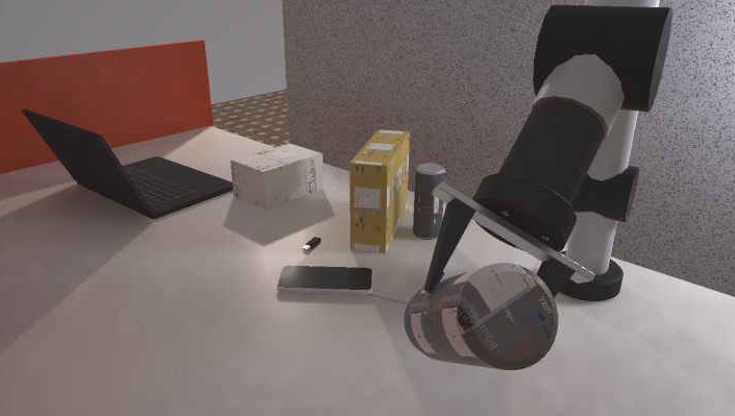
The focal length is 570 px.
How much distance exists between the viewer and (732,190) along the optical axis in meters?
1.160

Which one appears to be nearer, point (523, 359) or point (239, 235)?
point (523, 359)

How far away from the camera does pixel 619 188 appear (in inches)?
31.87

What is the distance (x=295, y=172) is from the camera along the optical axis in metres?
1.214

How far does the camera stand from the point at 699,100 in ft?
3.777

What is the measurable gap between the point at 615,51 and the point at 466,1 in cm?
105.8

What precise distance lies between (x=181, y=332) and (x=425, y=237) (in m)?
0.466

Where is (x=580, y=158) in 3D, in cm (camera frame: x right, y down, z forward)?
(15.9, -3.7, 43.3)

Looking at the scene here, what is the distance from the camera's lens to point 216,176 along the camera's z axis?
52.35 inches

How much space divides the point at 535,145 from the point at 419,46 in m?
1.195

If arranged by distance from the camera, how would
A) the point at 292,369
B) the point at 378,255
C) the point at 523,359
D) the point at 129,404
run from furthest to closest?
the point at 378,255 → the point at 292,369 → the point at 129,404 → the point at 523,359

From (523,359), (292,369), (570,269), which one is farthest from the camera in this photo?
(292,369)

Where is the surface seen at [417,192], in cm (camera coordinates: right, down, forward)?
(9.0, -2.8, 102.7)

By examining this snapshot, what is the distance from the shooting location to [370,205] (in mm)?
974

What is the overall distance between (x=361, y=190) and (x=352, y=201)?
1.07 inches

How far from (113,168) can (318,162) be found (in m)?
0.426

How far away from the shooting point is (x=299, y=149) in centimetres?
128.4

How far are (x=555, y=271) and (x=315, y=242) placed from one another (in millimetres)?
647

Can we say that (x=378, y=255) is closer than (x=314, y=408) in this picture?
No

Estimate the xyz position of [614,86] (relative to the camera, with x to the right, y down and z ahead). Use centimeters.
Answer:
(19.1, -9.5, 45.0)

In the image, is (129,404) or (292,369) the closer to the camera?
(129,404)

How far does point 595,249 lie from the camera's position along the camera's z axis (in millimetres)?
865

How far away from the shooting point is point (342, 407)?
66.4 centimetres
